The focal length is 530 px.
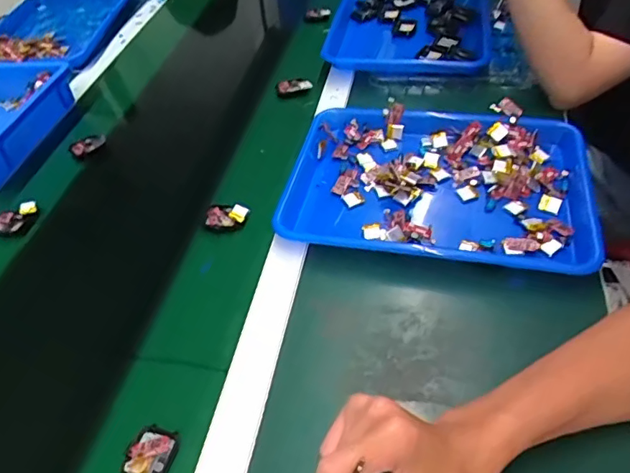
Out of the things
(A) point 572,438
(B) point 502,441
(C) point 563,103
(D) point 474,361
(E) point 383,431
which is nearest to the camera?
(E) point 383,431

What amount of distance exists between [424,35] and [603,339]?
1.932 feet

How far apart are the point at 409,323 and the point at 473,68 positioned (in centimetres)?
43.2

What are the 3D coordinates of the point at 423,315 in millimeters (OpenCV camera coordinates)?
(103, 75, 503)

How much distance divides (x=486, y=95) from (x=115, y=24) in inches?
27.75

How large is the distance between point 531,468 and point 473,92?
54.3 cm

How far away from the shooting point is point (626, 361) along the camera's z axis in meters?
0.396

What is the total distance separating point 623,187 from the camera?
2.660ft

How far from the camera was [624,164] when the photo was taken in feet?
2.523

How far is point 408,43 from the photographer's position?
868mm

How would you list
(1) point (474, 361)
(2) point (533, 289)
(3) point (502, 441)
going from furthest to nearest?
(2) point (533, 289) → (1) point (474, 361) → (3) point (502, 441)

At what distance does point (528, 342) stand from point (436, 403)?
0.113 m

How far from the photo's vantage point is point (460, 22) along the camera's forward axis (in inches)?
32.29

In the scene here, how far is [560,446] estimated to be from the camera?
39.6 cm

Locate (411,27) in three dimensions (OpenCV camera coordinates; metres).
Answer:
(0.156, -0.336, 0.852)

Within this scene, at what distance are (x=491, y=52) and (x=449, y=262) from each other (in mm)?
442

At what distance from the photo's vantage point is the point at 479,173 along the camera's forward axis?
2.025 ft

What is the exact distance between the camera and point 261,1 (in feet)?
5.739

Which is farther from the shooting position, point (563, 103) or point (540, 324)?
point (563, 103)

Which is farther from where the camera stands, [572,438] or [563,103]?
[563,103]

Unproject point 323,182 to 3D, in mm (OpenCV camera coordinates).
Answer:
(11, -65, 645)

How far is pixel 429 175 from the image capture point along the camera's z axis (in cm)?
62.7

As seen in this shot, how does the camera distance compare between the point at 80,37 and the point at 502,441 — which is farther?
the point at 80,37
